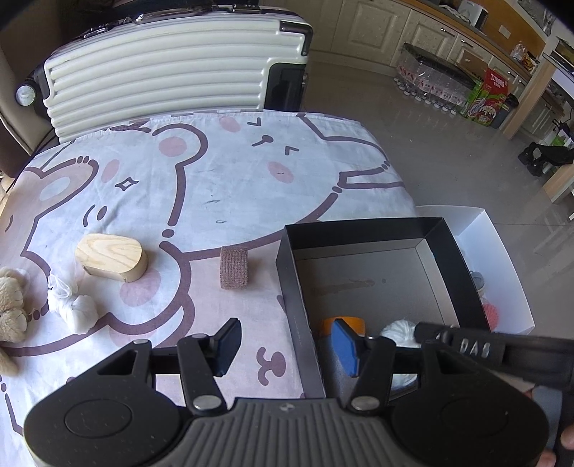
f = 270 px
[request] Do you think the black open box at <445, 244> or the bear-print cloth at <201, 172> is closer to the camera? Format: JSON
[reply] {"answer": "black open box"}
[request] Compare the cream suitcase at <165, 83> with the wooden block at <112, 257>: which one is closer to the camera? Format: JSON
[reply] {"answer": "wooden block"}
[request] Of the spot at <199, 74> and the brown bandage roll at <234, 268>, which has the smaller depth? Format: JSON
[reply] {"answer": "brown bandage roll at <234, 268>"}
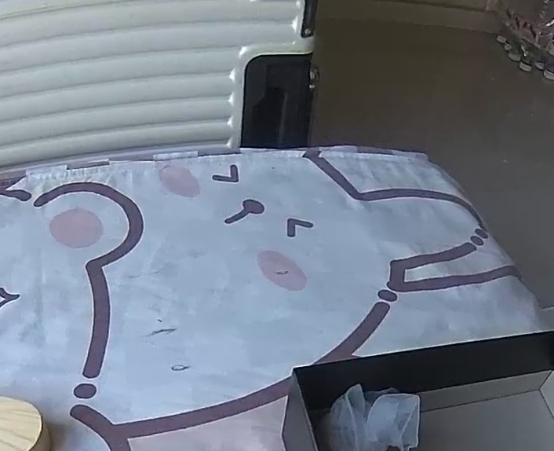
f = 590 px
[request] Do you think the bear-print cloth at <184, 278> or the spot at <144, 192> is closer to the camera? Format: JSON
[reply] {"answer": "bear-print cloth at <184, 278>"}
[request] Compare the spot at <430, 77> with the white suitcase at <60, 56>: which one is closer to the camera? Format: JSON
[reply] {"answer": "white suitcase at <60, 56>"}
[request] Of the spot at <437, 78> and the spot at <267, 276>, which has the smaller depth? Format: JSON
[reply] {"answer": "spot at <267, 276>"}
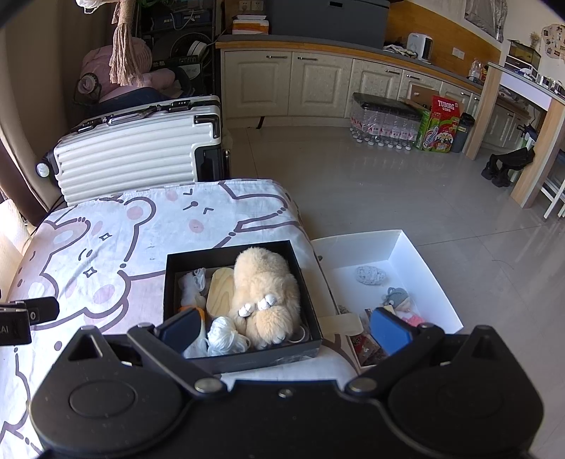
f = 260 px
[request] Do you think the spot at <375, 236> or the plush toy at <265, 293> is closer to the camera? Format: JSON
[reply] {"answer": "plush toy at <265, 293>"}
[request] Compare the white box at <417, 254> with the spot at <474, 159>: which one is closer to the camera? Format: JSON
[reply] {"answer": "white box at <417, 254>"}
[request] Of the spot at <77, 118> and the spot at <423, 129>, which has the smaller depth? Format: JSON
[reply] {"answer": "spot at <77, 118>"}
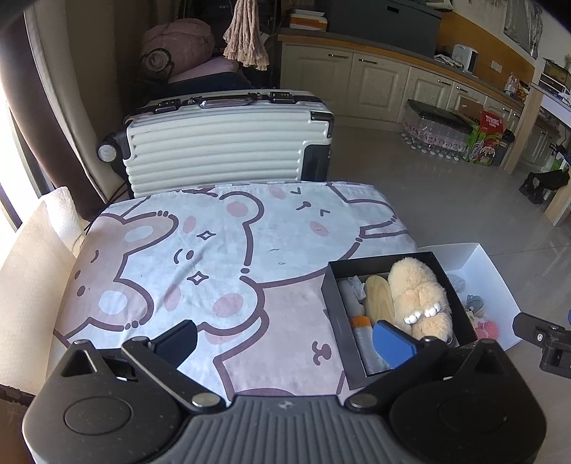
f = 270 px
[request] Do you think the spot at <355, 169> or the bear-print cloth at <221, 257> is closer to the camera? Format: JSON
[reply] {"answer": "bear-print cloth at <221, 257>"}
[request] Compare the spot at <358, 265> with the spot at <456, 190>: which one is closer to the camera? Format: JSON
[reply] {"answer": "spot at <358, 265>"}
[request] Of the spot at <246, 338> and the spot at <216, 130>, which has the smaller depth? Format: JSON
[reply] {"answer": "spot at <246, 338>"}
